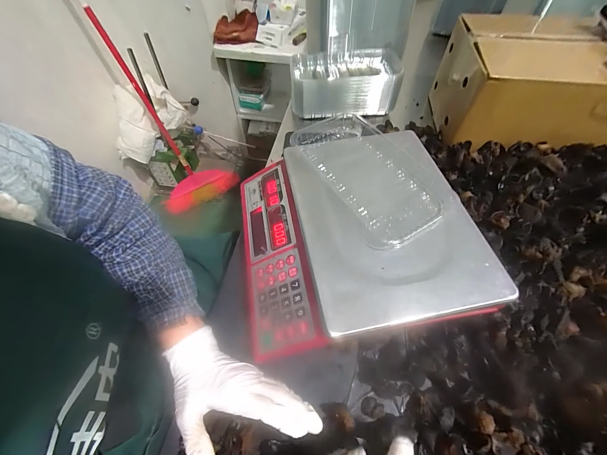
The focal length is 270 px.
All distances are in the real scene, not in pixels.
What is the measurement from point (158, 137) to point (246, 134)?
412 millimetres

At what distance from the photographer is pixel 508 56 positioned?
500 millimetres

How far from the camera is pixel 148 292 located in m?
0.313

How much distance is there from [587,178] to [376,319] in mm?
375

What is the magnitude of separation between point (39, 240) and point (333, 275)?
0.864 ft

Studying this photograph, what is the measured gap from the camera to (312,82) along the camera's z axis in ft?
1.801

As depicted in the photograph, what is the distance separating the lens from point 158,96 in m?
1.163

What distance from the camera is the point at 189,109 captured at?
131.0 cm

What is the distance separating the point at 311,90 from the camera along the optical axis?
56.0 cm

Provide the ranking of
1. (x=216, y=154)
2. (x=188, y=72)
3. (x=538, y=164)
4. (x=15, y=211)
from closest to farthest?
1. (x=15, y=211)
2. (x=538, y=164)
3. (x=188, y=72)
4. (x=216, y=154)

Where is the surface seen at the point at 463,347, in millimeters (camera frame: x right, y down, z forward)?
(203, 152, 345)

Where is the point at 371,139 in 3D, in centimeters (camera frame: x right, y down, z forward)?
(10.9, -14.1, 43.6)

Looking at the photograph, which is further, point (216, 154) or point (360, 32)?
point (216, 154)

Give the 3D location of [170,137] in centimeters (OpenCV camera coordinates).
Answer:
(-59.6, -40.3, 122.0)

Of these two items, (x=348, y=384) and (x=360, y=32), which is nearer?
(x=348, y=384)

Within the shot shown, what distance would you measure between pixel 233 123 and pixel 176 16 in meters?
0.450

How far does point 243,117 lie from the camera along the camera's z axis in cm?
134.8

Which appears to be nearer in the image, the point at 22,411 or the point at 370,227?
the point at 22,411

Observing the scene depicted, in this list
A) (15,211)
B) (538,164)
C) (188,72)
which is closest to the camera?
(15,211)

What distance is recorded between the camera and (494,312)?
33.2cm

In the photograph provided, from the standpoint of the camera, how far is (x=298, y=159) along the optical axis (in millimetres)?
421

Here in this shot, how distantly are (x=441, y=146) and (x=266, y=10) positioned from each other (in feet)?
2.860

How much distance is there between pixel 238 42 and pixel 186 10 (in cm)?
24.2
